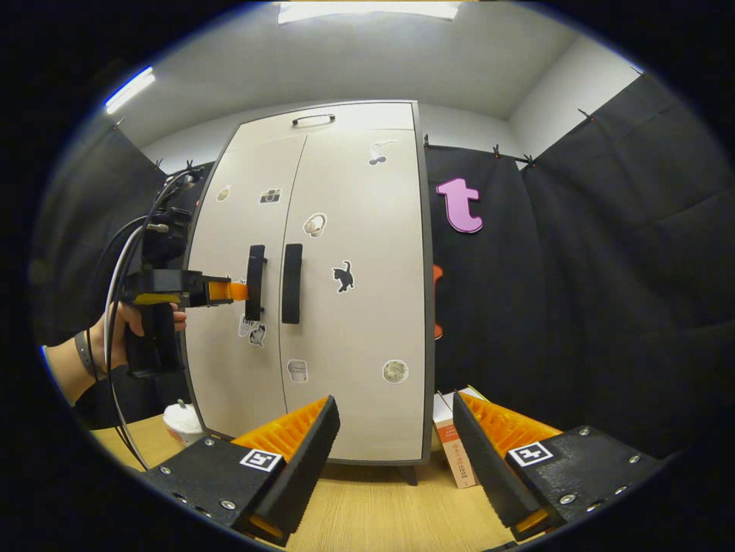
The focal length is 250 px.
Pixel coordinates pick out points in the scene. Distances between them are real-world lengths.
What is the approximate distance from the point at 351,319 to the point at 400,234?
0.623 ft

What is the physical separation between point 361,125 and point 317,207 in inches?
11.40

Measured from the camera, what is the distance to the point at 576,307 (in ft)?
2.21

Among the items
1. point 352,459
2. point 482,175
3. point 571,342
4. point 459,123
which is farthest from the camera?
point 459,123

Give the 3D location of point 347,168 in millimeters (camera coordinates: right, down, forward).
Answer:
(-47, -258, 474)

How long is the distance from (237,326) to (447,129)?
2016 millimetres

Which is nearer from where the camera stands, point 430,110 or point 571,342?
point 571,342

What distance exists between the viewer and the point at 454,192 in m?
0.95

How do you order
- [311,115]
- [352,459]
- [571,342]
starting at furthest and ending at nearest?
1. [571,342]
2. [311,115]
3. [352,459]

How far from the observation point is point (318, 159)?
489 millimetres

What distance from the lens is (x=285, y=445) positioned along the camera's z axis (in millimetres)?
83

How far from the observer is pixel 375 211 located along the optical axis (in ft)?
1.47

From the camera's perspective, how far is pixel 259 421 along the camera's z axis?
392 mm

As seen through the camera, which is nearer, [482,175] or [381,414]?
[381,414]

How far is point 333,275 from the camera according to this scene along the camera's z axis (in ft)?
1.41

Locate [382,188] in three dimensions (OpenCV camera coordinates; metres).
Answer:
(0.027, -0.194, 0.456)

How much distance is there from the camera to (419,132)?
1.599ft

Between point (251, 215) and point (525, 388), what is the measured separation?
1.15 meters

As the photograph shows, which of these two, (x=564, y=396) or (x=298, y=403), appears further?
(x=564, y=396)

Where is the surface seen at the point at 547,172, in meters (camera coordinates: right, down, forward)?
(0.847, -0.582, 0.842)

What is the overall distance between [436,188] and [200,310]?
979 mm

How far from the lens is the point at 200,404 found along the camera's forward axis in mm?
407

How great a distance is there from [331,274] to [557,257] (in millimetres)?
925
